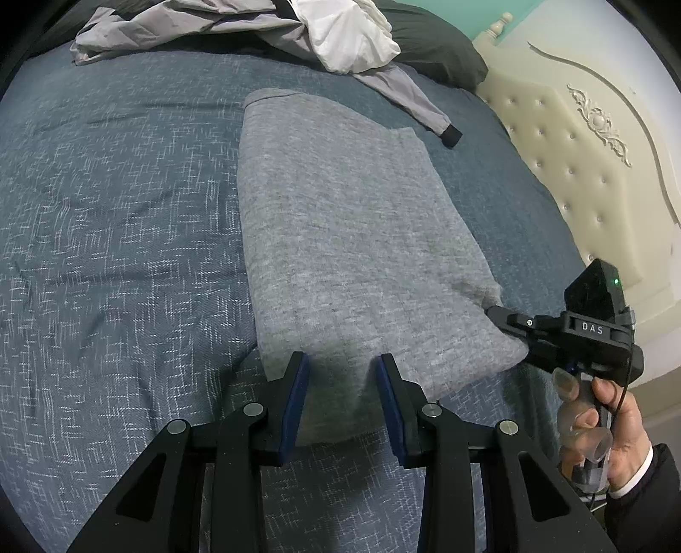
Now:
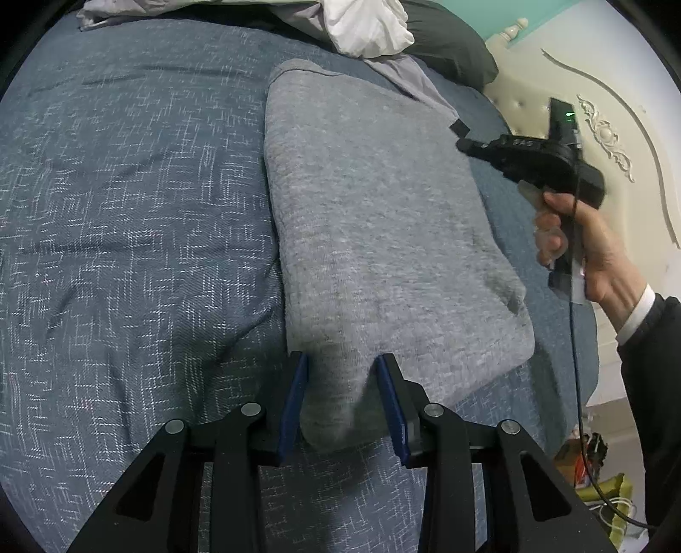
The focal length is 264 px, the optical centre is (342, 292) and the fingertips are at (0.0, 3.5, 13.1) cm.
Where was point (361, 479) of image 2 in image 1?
[367, 473]
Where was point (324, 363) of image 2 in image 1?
[323, 365]
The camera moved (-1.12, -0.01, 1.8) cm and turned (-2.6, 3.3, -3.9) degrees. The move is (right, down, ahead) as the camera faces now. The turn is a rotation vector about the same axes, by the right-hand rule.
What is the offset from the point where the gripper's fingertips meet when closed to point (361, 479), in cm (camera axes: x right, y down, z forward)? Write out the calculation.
Match in image 1: (367, 473)
Lens distortion: large, but it mostly cancels out here
Without the rotation = (367, 473) rotated by (2.6, -3.3, 3.9) degrees = (340, 456)
Shift in y = 456 − 479 = -23 px
Pixels from centre = 456 − 292 = 164 px
Depth = (focal length × move down − pixels from centre × move ahead) ÷ shift = (264 × (-0.01) − 164 × 1.8) ÷ (-23) = (-2.64 − 295.2) ÷ (-23) = -297.84 ÷ (-23) = 12.9 cm
Right of the camera ≈ 1.1 cm
Down from the camera ≈ 11.1 cm
From the fingertips = (right, down, depth) − fingertips = (1.1, 11.1, 12.9) − (0.0, 3.5, 13.1) = (1.1, 7.6, -0.2) cm
Between the fingers? no
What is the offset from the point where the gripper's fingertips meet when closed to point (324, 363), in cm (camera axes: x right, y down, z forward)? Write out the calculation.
Match in image 1: (323, 365)
Lens distortion: small
Without the rotation = (323, 365) rotated by (2.6, -3.3, 3.9) degrees = (303, 351)
Shift in x = 303 − 324 = -21 px
Pixels from centre = 303 − 342 = -39 px
Depth = (focal length × move right − pixels from centre × move ahead) ÷ shift = (264 × (-1.12) − (-39) × 1.8) ÷ (-21) = (-295.68 − (-70.2)) ÷ (-21) = -225.48 ÷ (-21) = 10.7 cm
Right of the camera = (x − centre x) × depth ÷ focal length = (324 − 342) × 10.7 ÷ 264 = -0.7 cm
Down from the camera = (y − centre y) × depth ÷ focal length = (363 − 292) × 10.7 ÷ 264 = 2.9 cm
From the fingertips = (right, down, depth) − fingertips = (-0.7, 2.9, 10.7) − (0.0, 3.5, 13.1) = (-0.7, -0.6, -2.4) cm
Between the fingers? maybe
